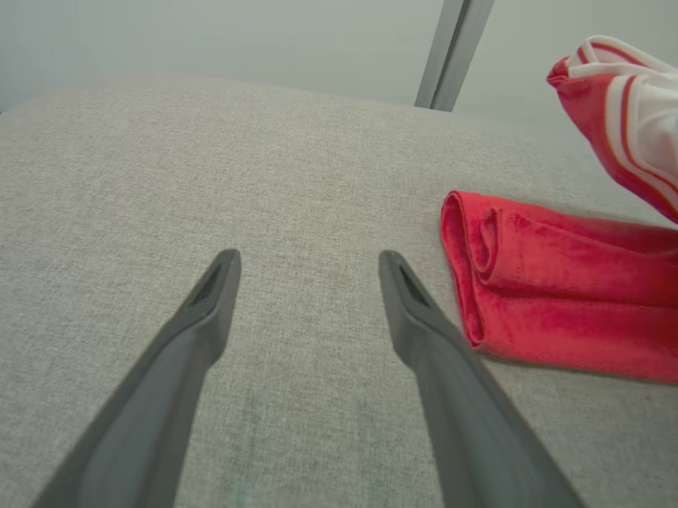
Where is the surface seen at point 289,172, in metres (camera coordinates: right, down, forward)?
(-0.037, -0.063, 0.257)

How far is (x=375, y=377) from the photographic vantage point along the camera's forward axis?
164mm

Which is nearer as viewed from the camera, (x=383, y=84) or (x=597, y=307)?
(x=597, y=307)

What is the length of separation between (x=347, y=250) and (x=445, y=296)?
6.1 centimetres

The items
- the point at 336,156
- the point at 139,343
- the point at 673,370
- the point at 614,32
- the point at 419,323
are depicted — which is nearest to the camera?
the point at 419,323

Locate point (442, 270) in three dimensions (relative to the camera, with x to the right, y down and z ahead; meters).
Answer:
(0.061, 0.009, 0.211)

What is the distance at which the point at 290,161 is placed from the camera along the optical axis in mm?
267

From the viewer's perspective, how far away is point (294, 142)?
0.289 m

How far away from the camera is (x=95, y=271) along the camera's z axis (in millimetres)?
173

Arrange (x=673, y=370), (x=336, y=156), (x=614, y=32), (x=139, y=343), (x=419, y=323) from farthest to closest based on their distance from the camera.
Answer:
(x=614, y=32)
(x=336, y=156)
(x=673, y=370)
(x=139, y=343)
(x=419, y=323)

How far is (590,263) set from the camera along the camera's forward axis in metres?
0.190

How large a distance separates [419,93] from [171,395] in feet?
2.398

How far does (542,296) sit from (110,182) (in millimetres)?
276

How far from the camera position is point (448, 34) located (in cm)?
60.8

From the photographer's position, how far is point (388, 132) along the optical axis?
32.9 centimetres

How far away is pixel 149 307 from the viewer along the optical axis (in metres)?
0.166

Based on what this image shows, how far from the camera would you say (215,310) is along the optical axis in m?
0.080

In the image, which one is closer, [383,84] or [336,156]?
[336,156]

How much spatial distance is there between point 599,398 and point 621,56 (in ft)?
0.556

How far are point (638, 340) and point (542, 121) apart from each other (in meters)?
0.650

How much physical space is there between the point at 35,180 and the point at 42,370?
15.2 centimetres

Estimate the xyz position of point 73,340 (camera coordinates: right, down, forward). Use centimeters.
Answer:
(-12.6, 4.2, 14.9)

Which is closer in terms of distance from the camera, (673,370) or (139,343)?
(139,343)
